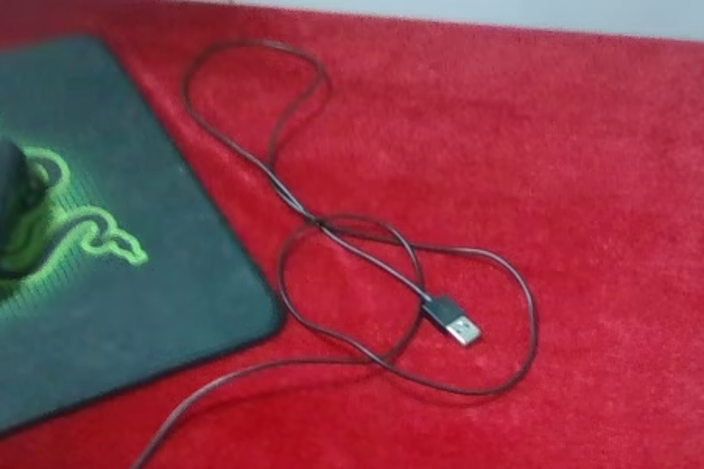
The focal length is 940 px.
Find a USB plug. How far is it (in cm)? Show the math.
Location: (443, 310)
Opposite edges: (431, 300), (473, 342)
Apparent span = √((473 − 431)² + (342 − 300)²) = 59 px
Actual span ≈ 3.1 cm
Distance from the camera = focal length × actual span ÷ apparent span = 940 × 3.1 ÷ 59 = 49.4 cm
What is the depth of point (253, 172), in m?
0.531
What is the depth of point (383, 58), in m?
0.614
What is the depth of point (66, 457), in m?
0.403
